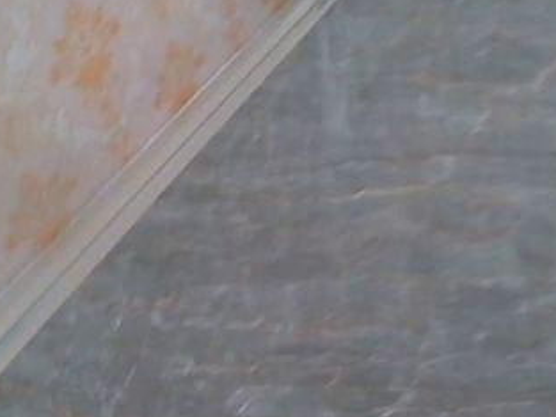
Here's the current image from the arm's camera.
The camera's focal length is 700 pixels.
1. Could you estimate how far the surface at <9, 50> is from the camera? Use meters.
That's 0.361 meters.
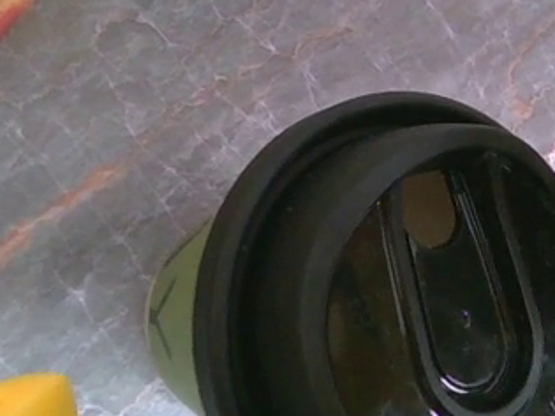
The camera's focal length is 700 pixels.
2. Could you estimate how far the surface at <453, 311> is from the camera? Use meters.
That's 0.132 meters.
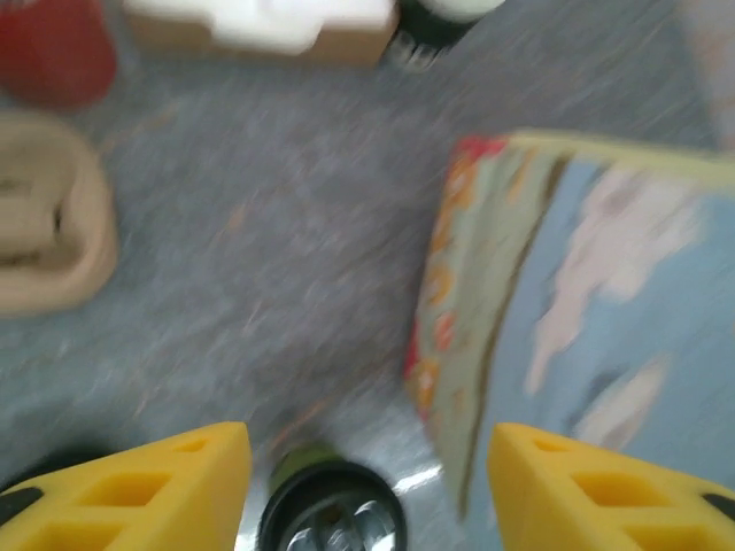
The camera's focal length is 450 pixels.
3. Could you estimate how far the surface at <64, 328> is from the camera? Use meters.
That's 0.329 meters.
